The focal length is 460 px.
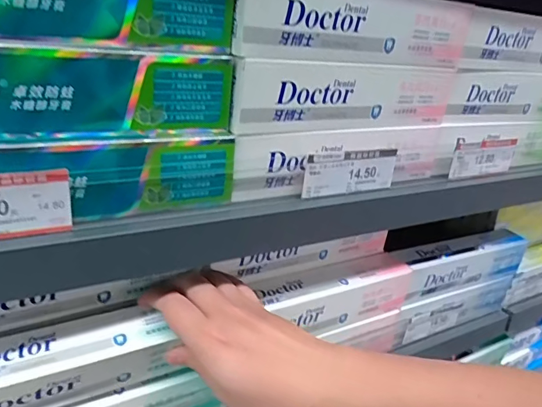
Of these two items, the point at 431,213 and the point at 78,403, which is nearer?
the point at 78,403

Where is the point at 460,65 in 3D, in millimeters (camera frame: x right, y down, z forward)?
(185, -134, 446)

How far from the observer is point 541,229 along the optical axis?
766 millimetres

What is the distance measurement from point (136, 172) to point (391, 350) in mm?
400

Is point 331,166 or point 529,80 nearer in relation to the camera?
point 331,166

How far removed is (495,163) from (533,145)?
92 mm

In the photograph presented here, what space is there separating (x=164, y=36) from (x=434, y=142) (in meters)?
0.290

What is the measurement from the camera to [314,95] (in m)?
0.368

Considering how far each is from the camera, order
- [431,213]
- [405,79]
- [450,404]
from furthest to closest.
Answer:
[431,213]
[405,79]
[450,404]

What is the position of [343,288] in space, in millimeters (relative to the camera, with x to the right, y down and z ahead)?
(77, 89, 481)

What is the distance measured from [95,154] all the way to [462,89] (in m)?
0.363

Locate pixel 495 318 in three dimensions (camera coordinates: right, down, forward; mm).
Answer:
(321, 164, 655)

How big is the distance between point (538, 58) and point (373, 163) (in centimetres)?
25.4

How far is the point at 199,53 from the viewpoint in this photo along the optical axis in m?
0.312

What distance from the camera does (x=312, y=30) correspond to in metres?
0.341

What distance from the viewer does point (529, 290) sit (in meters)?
0.690

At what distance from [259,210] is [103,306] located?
15.7 centimetres

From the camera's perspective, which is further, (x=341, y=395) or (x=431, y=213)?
(x=431, y=213)

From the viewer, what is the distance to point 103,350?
1.137ft

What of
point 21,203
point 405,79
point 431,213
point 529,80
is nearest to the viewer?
point 21,203

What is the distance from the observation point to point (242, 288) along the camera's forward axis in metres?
0.397

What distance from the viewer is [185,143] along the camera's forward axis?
1.071ft

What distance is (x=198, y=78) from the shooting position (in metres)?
0.318
